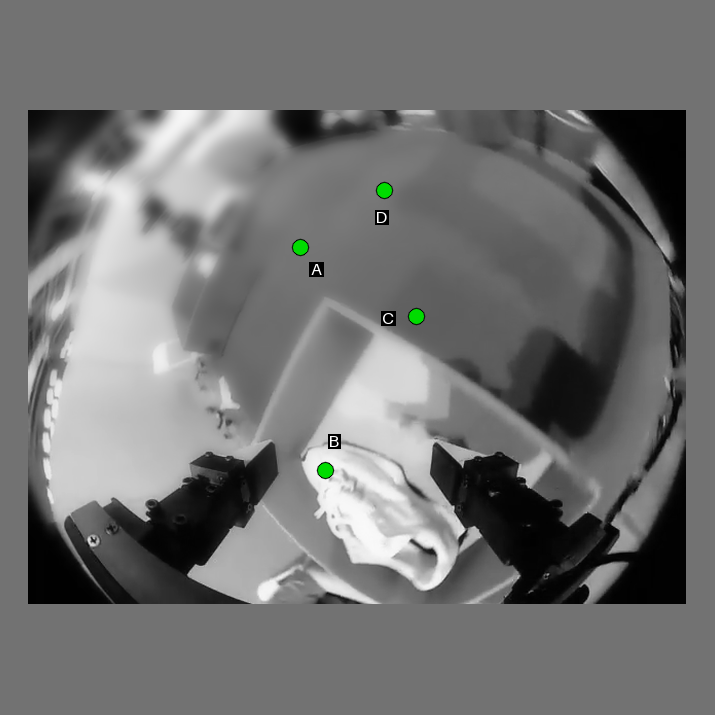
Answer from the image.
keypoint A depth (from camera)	0.468 metres
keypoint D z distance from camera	0.377 metres
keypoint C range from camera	0.322 metres
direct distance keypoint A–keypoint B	0.482 metres
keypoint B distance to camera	0.289 metres
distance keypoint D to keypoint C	0.323 metres
